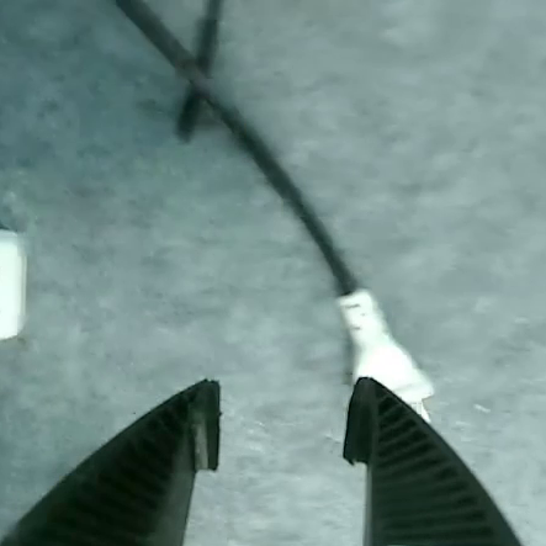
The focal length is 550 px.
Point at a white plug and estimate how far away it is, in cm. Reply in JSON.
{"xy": [382, 348], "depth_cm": 18.0}
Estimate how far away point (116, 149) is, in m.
0.16
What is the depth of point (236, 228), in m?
0.17
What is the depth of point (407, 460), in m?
0.10
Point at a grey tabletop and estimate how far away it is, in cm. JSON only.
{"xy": [525, 148], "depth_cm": 16.7}
